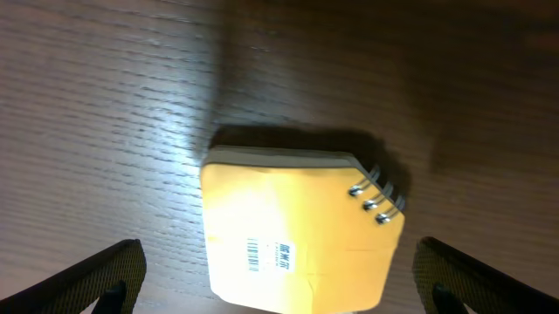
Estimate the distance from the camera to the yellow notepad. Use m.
Depth: 0.117 m.
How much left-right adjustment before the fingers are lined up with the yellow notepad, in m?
0.010 m to the right.
